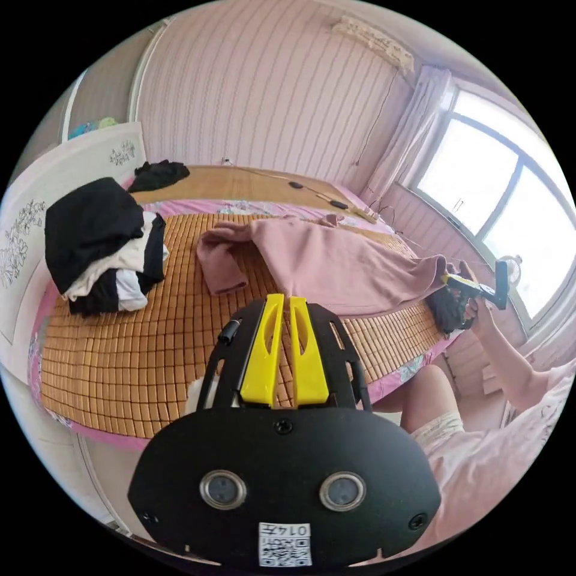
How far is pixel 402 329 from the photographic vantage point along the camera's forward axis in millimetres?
530

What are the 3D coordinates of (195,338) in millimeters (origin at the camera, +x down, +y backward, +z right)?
(95, -326, -208)

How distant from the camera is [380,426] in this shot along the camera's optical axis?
0.144 ft

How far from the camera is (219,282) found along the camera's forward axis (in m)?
0.417

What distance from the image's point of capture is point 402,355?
45.5cm

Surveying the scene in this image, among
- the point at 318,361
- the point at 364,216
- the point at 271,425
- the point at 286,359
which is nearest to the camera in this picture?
the point at 271,425

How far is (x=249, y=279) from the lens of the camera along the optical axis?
0.461 meters

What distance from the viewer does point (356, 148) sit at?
1.395 metres

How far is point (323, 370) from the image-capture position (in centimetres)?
7.1

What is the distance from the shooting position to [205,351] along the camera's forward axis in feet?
1.041

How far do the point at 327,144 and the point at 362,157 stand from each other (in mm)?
465

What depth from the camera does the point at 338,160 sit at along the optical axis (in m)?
1.495

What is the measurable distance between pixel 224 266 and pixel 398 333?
23.79 inches

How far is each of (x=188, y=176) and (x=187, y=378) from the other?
53.09 inches

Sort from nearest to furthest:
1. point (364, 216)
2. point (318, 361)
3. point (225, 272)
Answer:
point (318, 361) < point (225, 272) < point (364, 216)

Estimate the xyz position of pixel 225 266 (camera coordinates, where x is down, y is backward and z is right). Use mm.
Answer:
(-79, -451, -183)

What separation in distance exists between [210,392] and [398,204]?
7.284 ft

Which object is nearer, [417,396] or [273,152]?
[417,396]

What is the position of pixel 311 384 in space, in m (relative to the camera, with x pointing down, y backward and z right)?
(0.038, -0.065, 0.009)

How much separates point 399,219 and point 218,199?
1.828 meters

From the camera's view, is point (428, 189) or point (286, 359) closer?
point (286, 359)

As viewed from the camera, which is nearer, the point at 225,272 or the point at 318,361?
the point at 318,361

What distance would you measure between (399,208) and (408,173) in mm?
474
